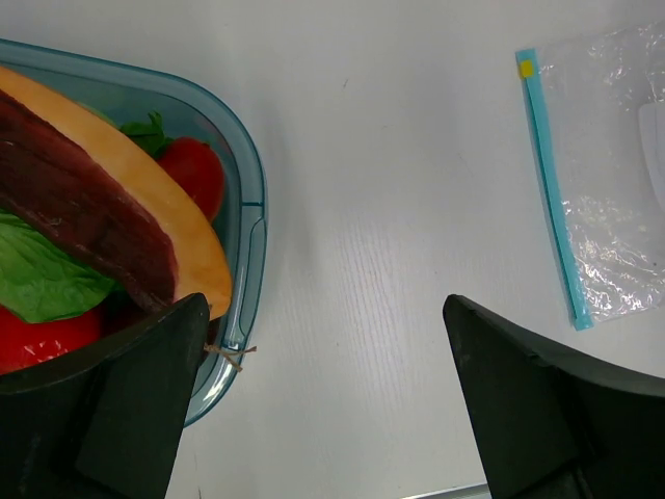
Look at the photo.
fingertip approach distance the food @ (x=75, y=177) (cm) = 11
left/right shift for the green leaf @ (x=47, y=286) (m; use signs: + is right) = -0.18
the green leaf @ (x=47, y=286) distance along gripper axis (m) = 0.06
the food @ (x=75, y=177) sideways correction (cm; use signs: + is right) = -16
